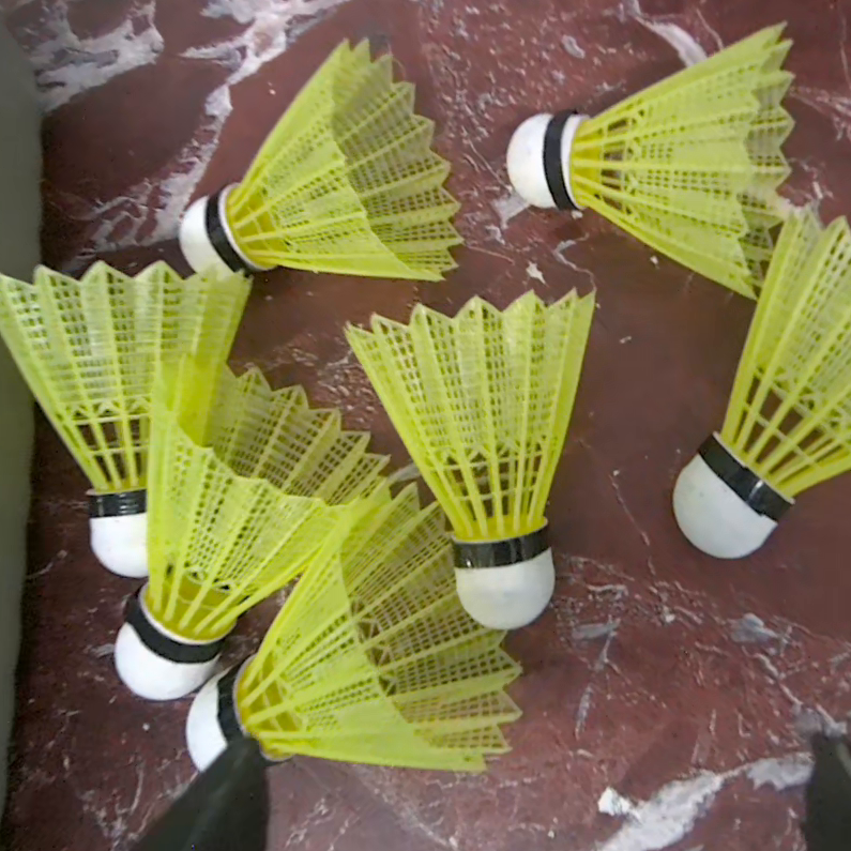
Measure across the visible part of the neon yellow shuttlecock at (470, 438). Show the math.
Real size ~ 7.5 cm
Endpoints: (470, 300), (470, 614)
Size in pixels = 614 - 300 = 314 px
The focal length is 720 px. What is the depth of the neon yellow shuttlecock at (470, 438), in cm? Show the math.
Depth = focal length * real size / size in pixels = 720 * 7.5 / 314 = 17.2 cm
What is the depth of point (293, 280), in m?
0.23
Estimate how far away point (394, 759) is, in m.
0.15
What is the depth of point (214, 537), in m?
0.16
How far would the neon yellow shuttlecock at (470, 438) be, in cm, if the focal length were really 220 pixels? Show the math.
Depth = focal length * real size / size in pixels = 220 * 7.5 / 314 = 5.3 cm
